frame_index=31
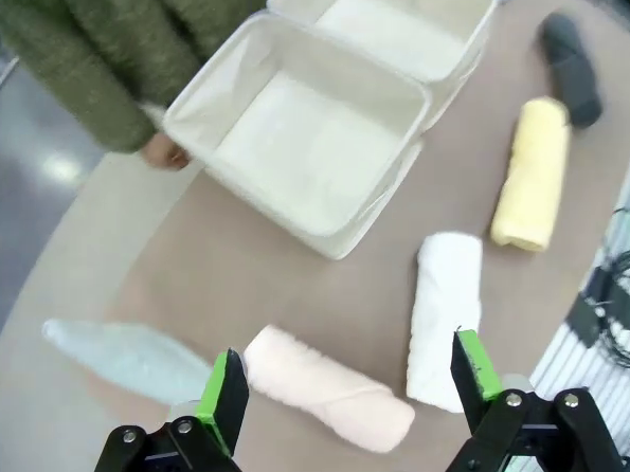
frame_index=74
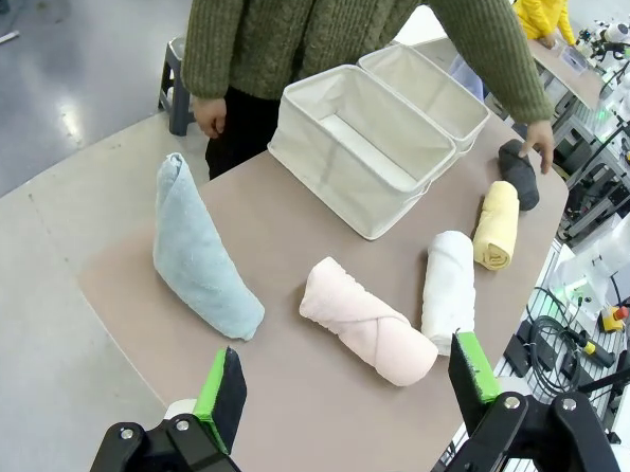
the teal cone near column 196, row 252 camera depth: 454 millimeters.
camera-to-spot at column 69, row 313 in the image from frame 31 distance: 1353 millimeters.
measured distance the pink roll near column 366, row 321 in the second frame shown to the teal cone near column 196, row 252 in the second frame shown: 258 millimeters.
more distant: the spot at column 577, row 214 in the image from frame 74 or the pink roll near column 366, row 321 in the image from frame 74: The spot at column 577, row 214 in the image from frame 74.
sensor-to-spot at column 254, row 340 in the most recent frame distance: 550 millimeters.
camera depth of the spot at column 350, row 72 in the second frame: 682 millimeters.
